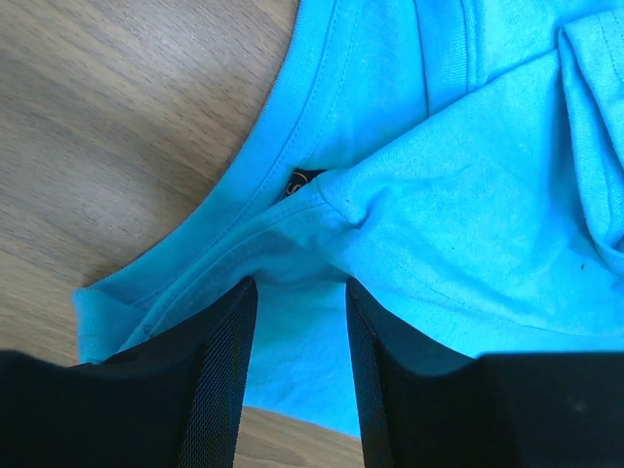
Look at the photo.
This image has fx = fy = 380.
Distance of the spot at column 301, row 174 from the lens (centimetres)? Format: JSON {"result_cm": 14.0}
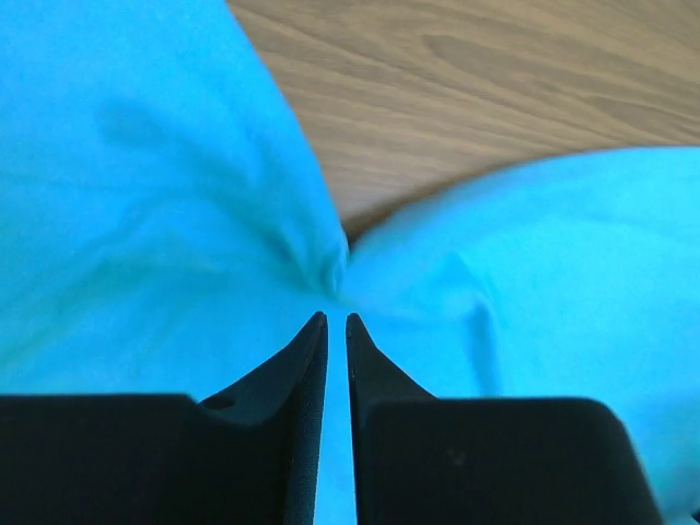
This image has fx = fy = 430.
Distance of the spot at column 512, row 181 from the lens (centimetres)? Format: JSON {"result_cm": 24.0}
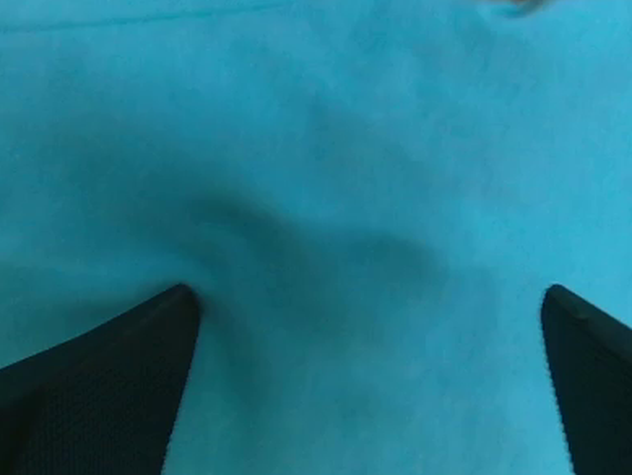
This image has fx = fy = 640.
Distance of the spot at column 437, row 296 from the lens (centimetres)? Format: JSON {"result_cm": 17.5}
